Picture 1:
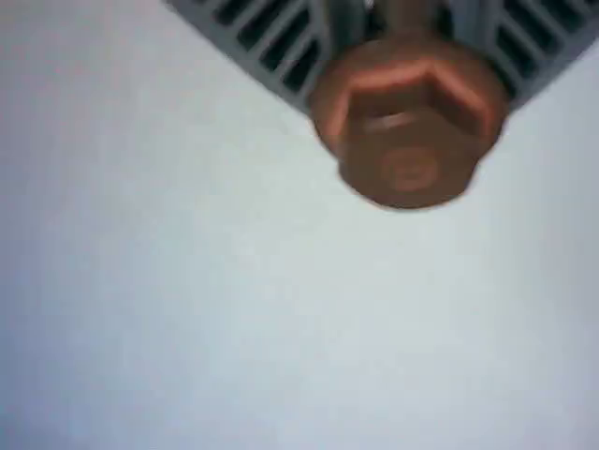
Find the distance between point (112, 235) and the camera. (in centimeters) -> 21.4
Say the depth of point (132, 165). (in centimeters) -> 19.8
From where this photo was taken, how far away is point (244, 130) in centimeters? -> 18.9
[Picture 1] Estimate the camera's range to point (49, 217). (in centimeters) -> 21.2
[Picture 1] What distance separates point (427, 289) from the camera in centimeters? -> 21.8
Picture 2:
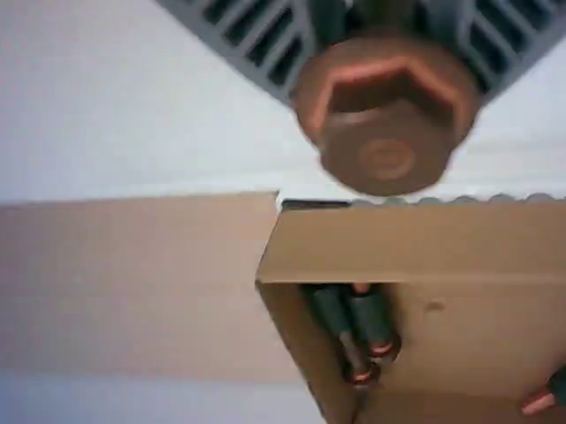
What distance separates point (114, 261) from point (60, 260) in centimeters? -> 3.5
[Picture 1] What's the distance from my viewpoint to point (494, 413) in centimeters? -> 24.8
